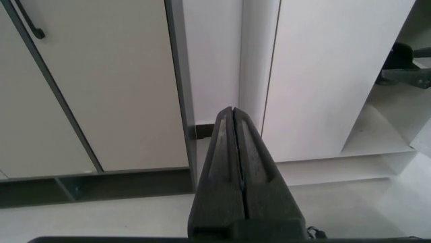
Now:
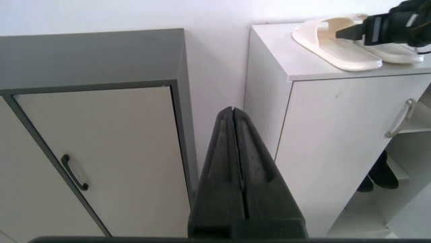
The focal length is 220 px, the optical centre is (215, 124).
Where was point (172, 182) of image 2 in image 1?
[154, 35]
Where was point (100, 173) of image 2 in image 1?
[57, 9]
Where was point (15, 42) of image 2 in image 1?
out of view
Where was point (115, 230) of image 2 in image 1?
[86, 129]
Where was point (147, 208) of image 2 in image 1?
[124, 87]
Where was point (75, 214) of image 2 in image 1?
[32, 93]
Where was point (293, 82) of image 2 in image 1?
out of view
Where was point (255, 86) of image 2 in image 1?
out of view
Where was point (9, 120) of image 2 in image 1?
out of view
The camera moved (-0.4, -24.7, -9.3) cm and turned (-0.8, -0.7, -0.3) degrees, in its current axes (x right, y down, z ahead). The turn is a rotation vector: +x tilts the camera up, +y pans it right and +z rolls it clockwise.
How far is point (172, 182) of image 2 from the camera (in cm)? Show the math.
In image 1: (154, 35)
Lens distortion: small
Without the rotation = (154, 35) rotated by (0.8, 0.7, 0.3) degrees = (157, 31)
Shift in y = 31 − 182 = -151 px
Pixels from centre = 31 − 124 = -93 px
Depth = (focal length × move down − pixels from centre × move ahead) ÷ shift = (220 × (-24.7) − (-93) × (-9.3)) ÷ (-151) = (-5434 − 864.9) ÷ (-151) = -6298.9 ÷ (-151) = 41.7 cm
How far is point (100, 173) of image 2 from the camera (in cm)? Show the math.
In image 1: (57, 9)
Lens distortion: small
Without the rotation = (57, 9) rotated by (0.8, 0.7, 0.3) degrees = (60, 5)
Shift in y = 5 − 173 = -168 px
Pixels from centre = 5 − 124 = -119 px
Depth = (focal length × move down − pixels from centre × move ahead) ÷ shift = (220 × (-24.7) − (-119) × (-9.3)) ÷ (-168) = (-5434 − 1106.7) ÷ (-168) = -6540.7 ÷ (-168) = 38.9 cm
